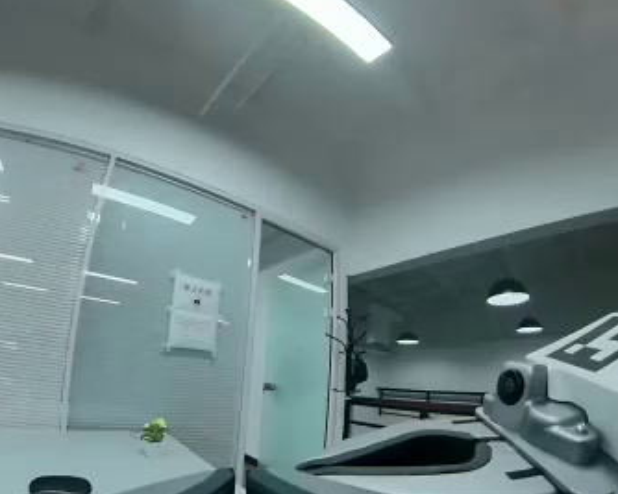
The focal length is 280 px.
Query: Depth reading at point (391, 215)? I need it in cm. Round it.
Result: 266 cm
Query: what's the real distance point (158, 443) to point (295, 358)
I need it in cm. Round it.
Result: 141 cm
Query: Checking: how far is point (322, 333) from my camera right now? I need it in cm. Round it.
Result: 239 cm
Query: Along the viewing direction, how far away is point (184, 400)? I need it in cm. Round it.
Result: 129 cm
